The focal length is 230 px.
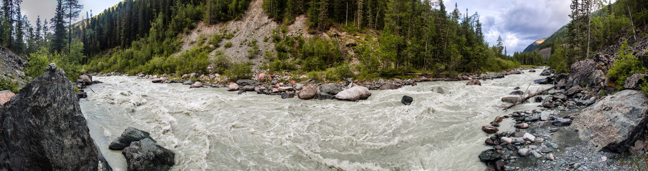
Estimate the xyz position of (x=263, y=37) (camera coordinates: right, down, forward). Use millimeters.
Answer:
(-11636, -9248, 43500)

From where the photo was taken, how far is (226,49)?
1694 inches

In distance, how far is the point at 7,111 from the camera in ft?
14.2

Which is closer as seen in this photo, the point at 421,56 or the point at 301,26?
the point at 421,56

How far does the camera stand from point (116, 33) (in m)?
72.8

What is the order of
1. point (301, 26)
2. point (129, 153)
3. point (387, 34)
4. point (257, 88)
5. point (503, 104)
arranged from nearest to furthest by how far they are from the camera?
point (129, 153) < point (503, 104) < point (257, 88) < point (387, 34) < point (301, 26)

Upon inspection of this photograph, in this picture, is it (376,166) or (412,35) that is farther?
(412,35)

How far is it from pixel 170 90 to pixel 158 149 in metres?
17.4

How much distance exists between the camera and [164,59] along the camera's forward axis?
43.2 metres

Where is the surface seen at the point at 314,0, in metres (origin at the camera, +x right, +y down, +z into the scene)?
(-1.69, -15.08, 40.12)

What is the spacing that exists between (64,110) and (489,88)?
23.4m

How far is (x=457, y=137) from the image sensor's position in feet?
27.9

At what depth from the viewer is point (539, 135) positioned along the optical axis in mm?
7273

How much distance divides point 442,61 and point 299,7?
27.7m

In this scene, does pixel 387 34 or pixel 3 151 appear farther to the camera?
pixel 387 34

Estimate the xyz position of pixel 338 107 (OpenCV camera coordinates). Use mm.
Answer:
(903, 1354, 13938)

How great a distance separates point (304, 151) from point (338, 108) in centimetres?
627

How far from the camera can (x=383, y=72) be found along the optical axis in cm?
2759

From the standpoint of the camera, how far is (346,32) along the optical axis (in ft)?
134

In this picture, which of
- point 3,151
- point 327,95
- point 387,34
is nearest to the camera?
point 3,151

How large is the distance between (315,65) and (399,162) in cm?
2581

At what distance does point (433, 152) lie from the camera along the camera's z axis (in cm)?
736

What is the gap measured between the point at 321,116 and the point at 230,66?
22747mm
